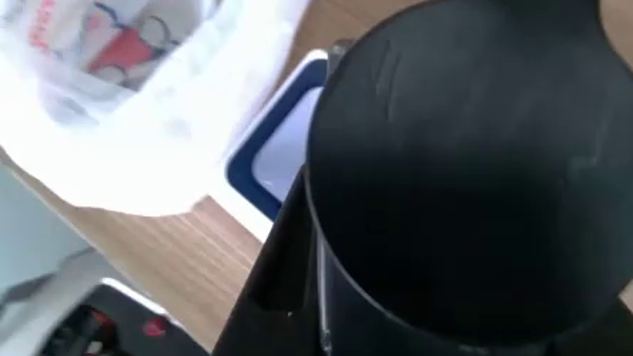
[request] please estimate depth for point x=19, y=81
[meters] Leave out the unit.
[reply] 0.292
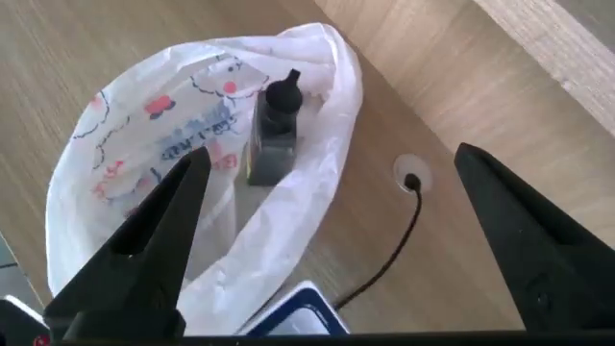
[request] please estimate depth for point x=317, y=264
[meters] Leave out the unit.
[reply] 0.346
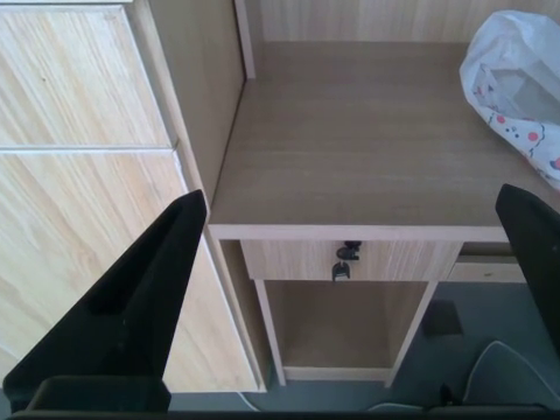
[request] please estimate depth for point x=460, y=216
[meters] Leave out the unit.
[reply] 0.444
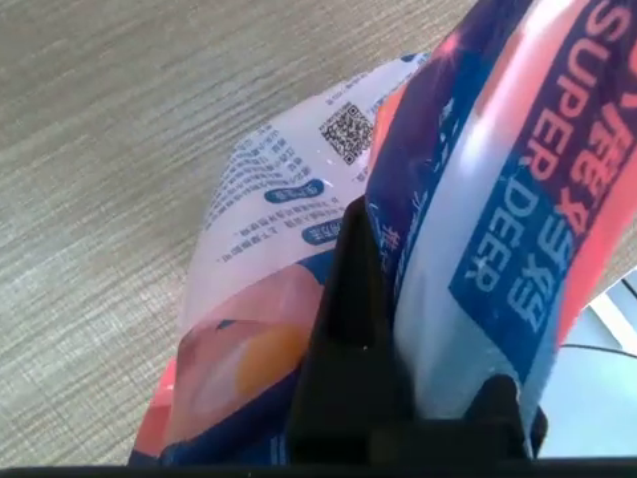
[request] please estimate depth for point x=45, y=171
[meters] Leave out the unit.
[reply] 0.183
